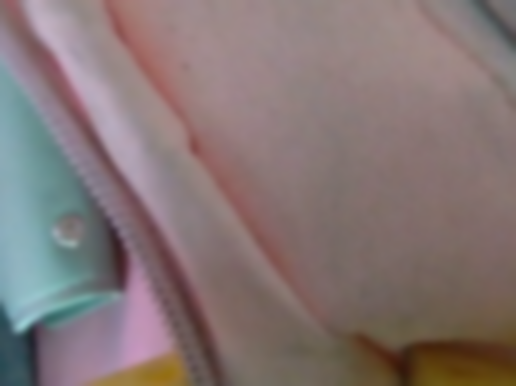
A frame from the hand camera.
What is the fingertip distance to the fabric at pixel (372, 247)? 3.4 centimeters
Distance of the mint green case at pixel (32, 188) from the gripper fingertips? 6.0 centimeters
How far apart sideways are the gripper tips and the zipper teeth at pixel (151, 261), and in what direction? 2.2 centimeters left
